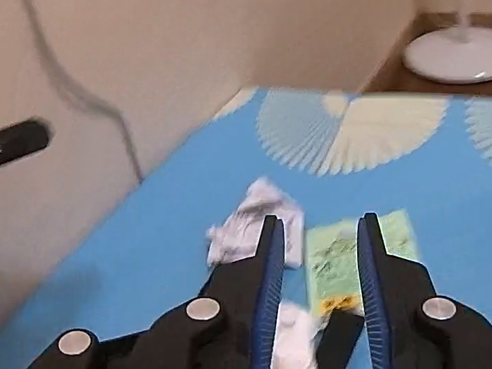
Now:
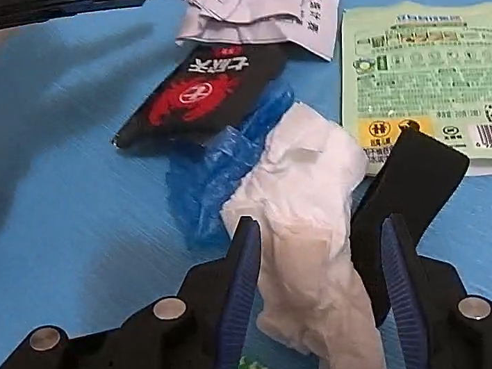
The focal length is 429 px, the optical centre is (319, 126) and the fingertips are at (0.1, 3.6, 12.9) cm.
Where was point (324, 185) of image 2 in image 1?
[299, 338]
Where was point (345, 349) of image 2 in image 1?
out of view
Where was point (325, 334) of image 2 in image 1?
out of view
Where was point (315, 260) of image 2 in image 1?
[298, 368]
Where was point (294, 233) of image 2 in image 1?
[286, 358]
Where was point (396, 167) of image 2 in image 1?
[334, 326]
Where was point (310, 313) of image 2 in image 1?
out of view
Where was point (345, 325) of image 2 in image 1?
out of view
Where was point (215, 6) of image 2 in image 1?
[227, 241]
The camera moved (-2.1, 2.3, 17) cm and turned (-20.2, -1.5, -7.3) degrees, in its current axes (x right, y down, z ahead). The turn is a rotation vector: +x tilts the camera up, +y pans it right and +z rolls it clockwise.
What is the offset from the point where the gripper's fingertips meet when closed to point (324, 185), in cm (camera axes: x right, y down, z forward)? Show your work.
Match in image 1: (299, 338)
Lens distortion: too large to triangulate
Depth ≈ 13.8 cm
Right of the camera = (x − centre x) × depth ÷ focal length = (324 − 319) × 13.8 ÷ 429 = 0.2 cm
Down from the camera = (y − centre y) × depth ÷ focal length = (185 − 126) × 13.8 ÷ 429 = 1.9 cm
Offset = (right, down, depth) − fingertips = (0.2, 1.9, 13.8) − (0.1, 3.6, 12.9) = (0.1, -1.7, 0.9) cm
If I closed now, would that point be between the fingertips? maybe
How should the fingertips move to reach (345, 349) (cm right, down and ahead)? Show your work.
Match in image 1: out of view, so can't triangulate
Depth ≈ 11.1 cm
Right of the camera ≈ 0.8 cm
Down from the camera ≈ 6.4 cm
Offset = (right, down, depth) − fingertips = (0.8, 6.4, 11.1) − (0.1, 3.6, 12.9) = (0.7, 2.8, -1.8) cm
If I closed now, would that point be between the fingertips? no
